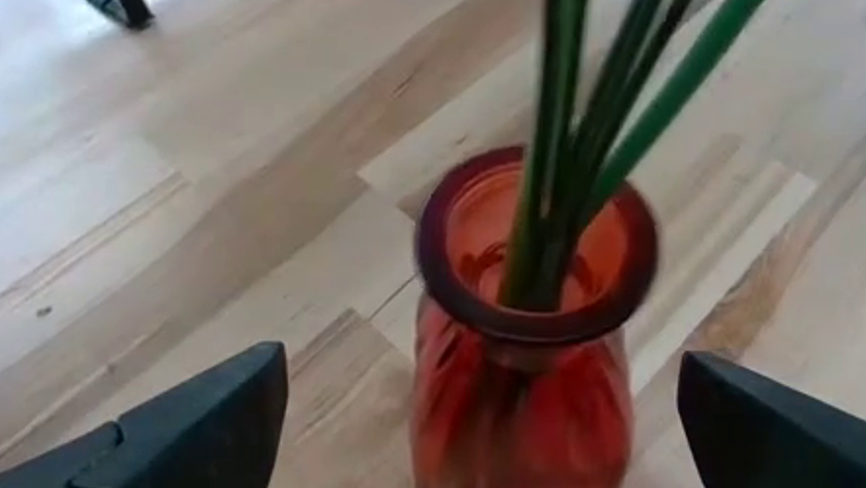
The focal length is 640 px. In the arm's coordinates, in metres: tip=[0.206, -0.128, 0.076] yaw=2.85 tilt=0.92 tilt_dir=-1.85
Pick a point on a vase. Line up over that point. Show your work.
Vase: pixel (520, 422)
Going straight down, the gripper lands at: (494, 380)
Offset right in the picture ≈ 0.006 m
Offset up in the picture ≈ 0.000 m
Picture right, in the arm's axes = (cos(yaw), sin(yaw)) = (cos(2.85), sin(2.85)) = (-0.958, 0.287)
Picture up, in the arm's axes = (-sin(yaw), cos(yaw)) = (-0.287, -0.958)
Move = offset right · picture right + offset up · picture up = 0.006 · (-0.958, 0.287) + 0.000 · (-0.287, -0.958) = (-0.006, 0.002) m
Target = tip + move = (0.206, -0.128) + (-0.006, 0.002) = (0.200, -0.126) m
Length of the move = √((-0.006)² + 0.002²) = 0.006 m
Lined up to begin with (within 0.02 m)? 0.006 < 0.02, so yes
